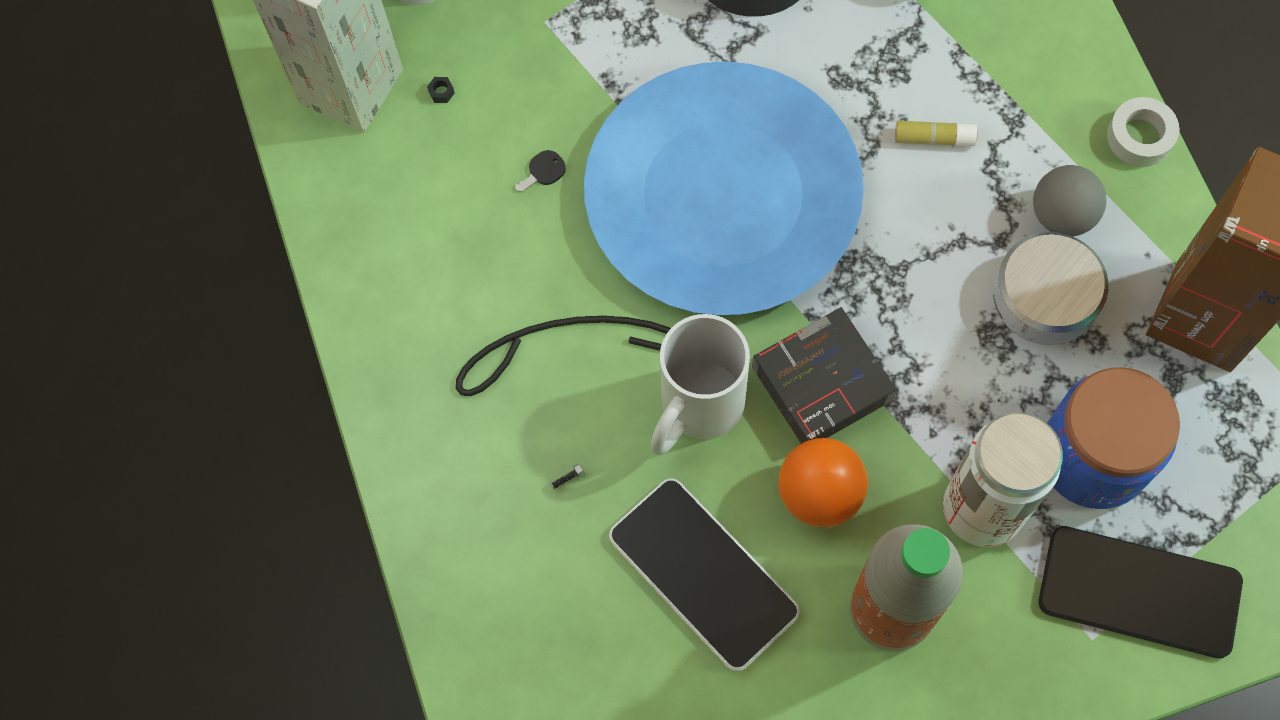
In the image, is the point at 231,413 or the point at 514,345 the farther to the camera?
the point at 231,413

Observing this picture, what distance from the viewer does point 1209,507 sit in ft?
4.222

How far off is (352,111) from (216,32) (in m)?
0.919

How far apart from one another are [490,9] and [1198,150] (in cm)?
106.5

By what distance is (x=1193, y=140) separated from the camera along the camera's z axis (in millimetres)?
2123

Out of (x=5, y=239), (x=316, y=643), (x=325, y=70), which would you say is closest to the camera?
(x=325, y=70)

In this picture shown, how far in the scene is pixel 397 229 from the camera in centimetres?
138.2

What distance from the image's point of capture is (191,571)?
1.970m

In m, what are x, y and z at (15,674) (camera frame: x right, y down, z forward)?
(-0.714, 0.360, 1.934)

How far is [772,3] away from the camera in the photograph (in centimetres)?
142.4

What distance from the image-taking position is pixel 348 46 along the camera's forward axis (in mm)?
1308

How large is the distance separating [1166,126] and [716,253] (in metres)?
0.381

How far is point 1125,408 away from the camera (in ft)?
3.989

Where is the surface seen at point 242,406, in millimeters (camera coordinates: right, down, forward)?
(-478, 56, 2036)

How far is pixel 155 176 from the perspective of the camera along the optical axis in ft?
7.030

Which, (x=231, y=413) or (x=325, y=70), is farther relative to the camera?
(x=231, y=413)

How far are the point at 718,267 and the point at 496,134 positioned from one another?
221 millimetres

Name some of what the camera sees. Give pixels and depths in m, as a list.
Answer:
- phone (1141, 592): 1.258 m
- can (1050, 288): 1.313 m
